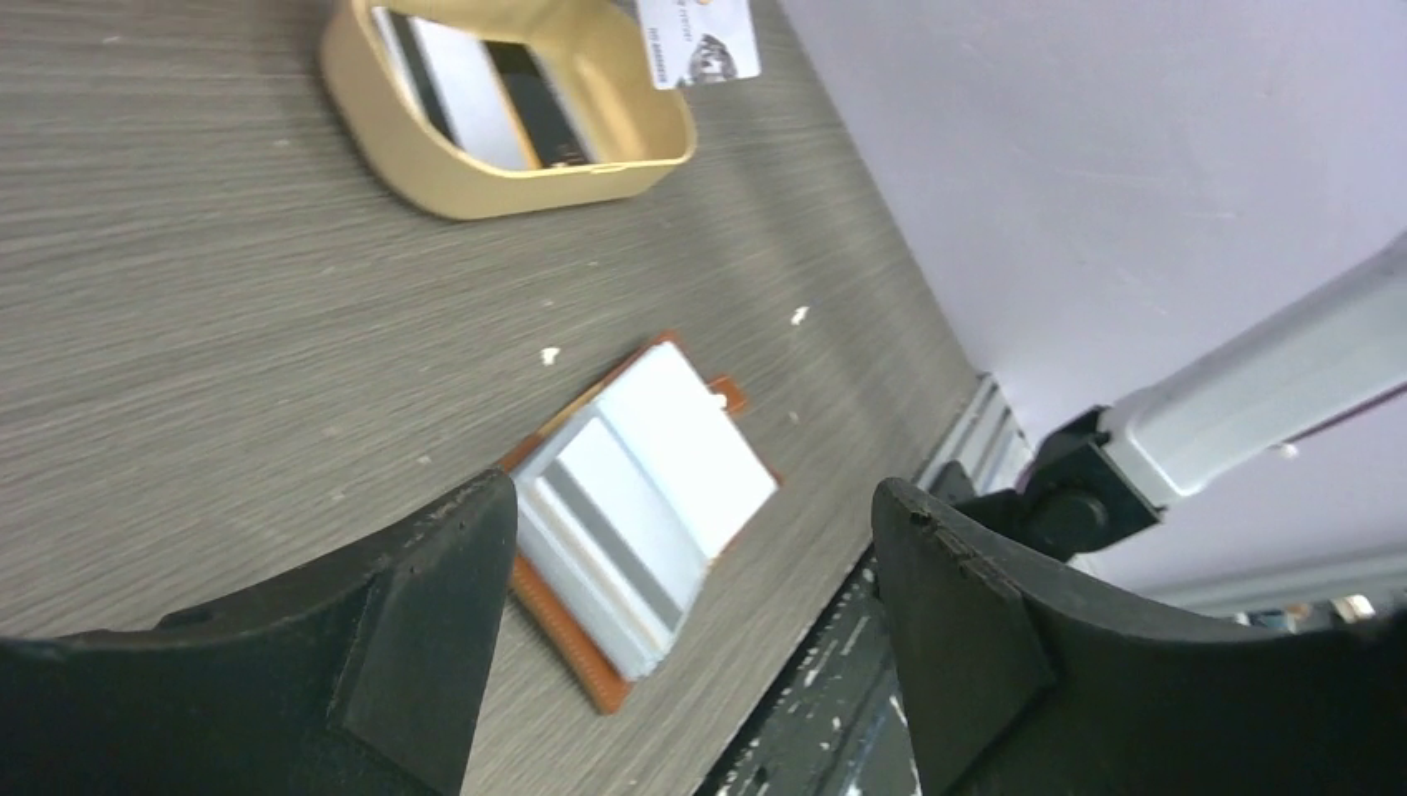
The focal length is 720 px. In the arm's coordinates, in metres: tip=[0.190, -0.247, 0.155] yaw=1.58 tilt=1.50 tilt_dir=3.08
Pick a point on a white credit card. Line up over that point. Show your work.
White credit card: at (701, 40)
Where the gripper would land: (389, 631)
Gap right in the image ≈ 0.035 m
Gap up in the image ≈ 0.264 m
Image right, in the arm's axes = (cos(yaw), sin(yaw)) = (cos(1.58), sin(1.58)) = (-0.009, 1.000)
Image up, in the arm's axes = (-sin(yaw), cos(yaw)) = (-1.000, -0.009)
Move = gap right * image right + gap up * image up = 0.035 * (-0.009, 1.000) + 0.264 * (-1.000, -0.009) = (-0.264, 0.033) m
Goal = tip + move = (0.190, -0.247) + (-0.264, 0.033) = (-0.074, -0.214) m
Distance to move = sqrt((-0.264)^2 + 0.033^2) = 0.266 m
Lined up before moving (within 0.02 m)? 0.266 >= 0.02, so no
